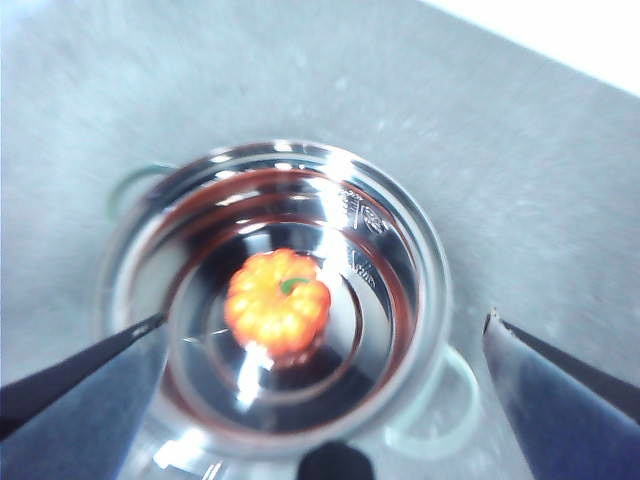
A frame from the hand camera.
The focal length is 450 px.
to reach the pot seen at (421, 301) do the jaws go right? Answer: yes
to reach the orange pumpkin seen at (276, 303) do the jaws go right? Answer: no
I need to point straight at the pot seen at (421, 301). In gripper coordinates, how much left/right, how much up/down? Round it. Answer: 0.06 m to the right and 0.08 m down.
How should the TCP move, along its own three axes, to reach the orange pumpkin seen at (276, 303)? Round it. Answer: 0.04 m to the left, 0.09 m down and 0.17 m forward.
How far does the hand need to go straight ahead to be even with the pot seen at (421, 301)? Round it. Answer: About 0.15 m.
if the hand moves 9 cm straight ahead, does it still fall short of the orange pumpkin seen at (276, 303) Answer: yes
